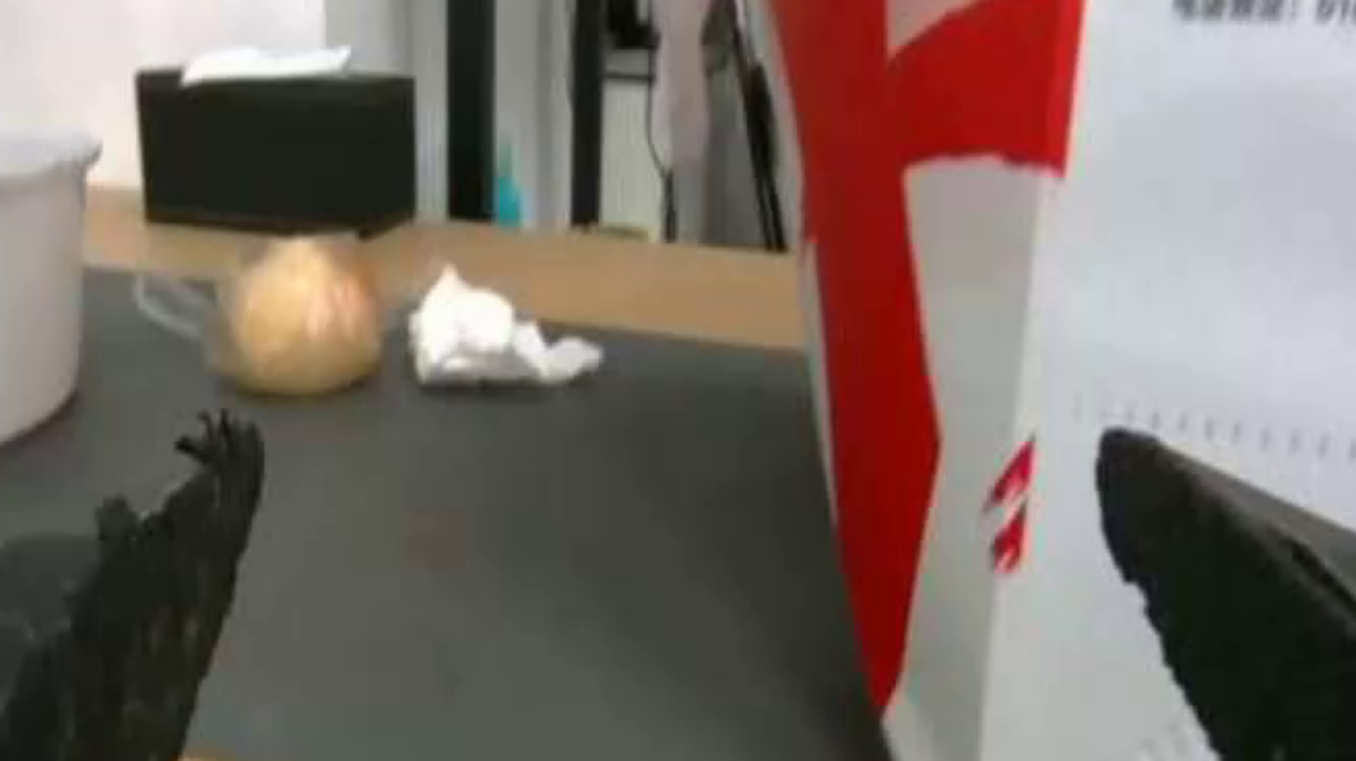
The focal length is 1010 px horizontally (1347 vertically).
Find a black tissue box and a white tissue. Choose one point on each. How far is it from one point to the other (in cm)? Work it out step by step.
Black tissue box: at (292, 155), depth ~ 80.6 cm
White tissue: at (471, 341), depth ~ 50.7 cm
Offset across the image ~ 22.8 cm
Depth offset = 80.6 - 50.7 = 29.9 cm
Distance = sqrt(offset across the image**2 + depth offset**2) = sqrt(22.8**2 + 29.9**2) = 37.6 cm
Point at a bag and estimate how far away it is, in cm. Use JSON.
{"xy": [1173, 27], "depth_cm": 19.1}
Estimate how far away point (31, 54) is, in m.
0.994
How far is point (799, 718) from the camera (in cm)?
30.2
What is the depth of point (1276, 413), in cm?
19.5
